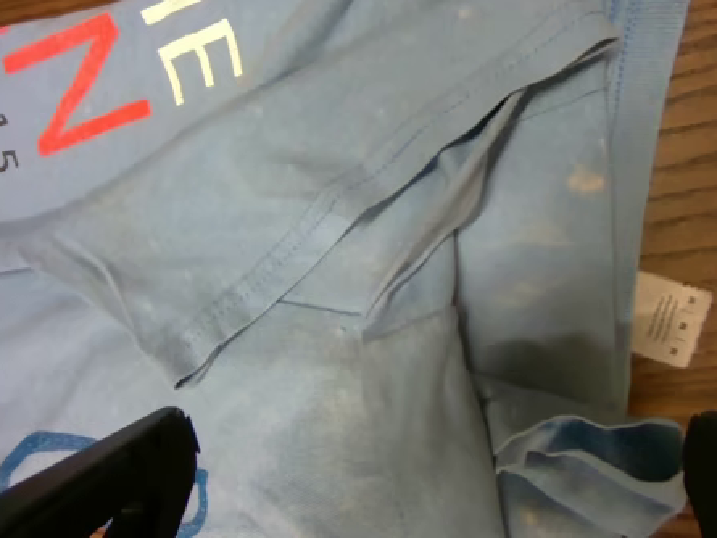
depth at the small white tag:
17 centimeters
the small white tag horizontal side vs hand:
Right
